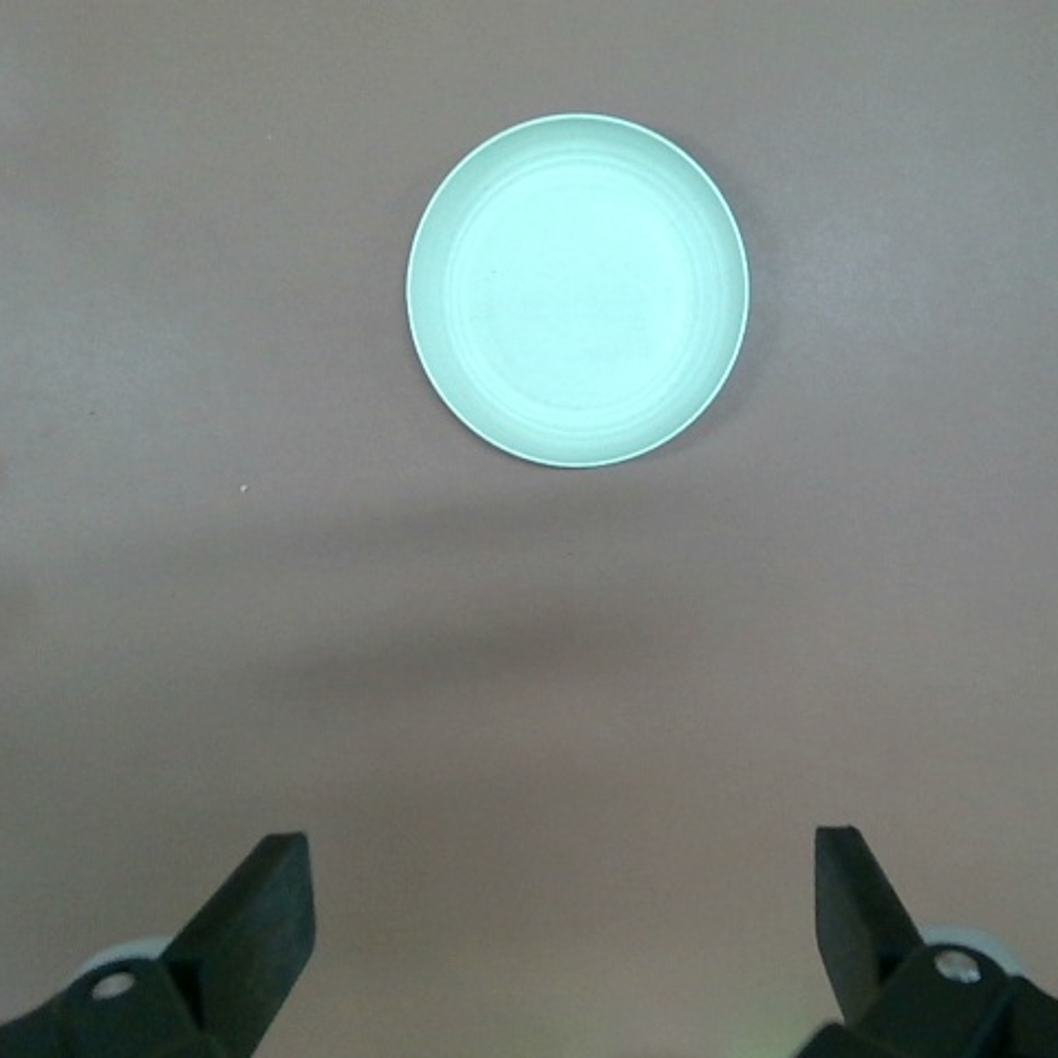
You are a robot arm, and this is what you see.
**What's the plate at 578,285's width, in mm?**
226

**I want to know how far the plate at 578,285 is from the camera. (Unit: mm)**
578

